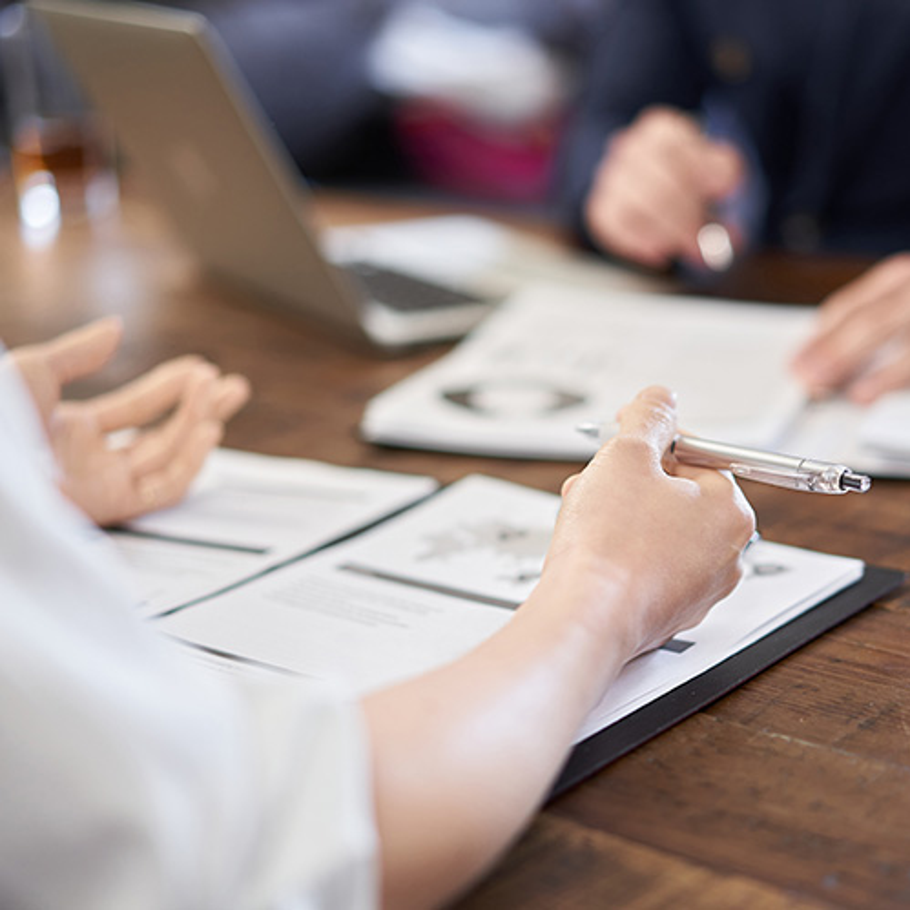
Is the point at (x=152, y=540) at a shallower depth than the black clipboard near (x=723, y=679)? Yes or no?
No.
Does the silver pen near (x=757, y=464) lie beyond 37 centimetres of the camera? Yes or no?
Yes.
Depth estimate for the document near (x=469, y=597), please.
93.5 centimetres.
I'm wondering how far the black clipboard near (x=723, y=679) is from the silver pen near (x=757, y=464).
10.0 centimetres.
